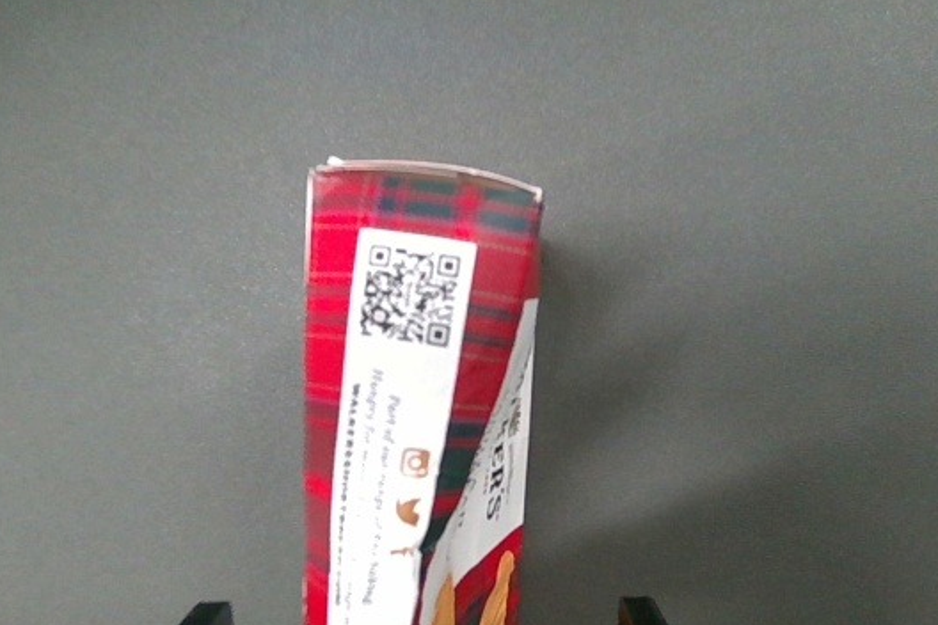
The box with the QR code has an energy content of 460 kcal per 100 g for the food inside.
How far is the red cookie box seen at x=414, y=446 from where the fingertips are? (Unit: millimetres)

67 mm

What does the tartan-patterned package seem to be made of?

It seems to be made of thin printed cardboard.

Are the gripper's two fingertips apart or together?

apart, so it is open

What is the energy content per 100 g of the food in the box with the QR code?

460 kcal

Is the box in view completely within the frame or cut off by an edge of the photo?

cut off by the bottom edge

